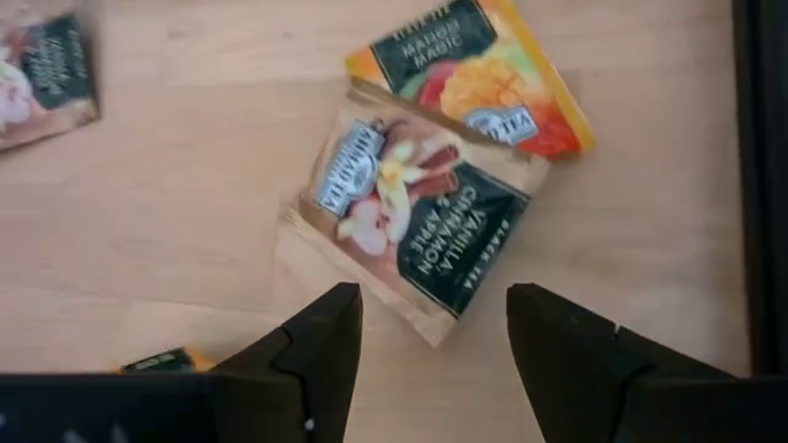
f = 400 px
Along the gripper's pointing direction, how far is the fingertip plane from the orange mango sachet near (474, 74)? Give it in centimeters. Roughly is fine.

5

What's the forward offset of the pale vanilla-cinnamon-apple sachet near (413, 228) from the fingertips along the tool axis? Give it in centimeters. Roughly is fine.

2

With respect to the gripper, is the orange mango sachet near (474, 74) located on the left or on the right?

right

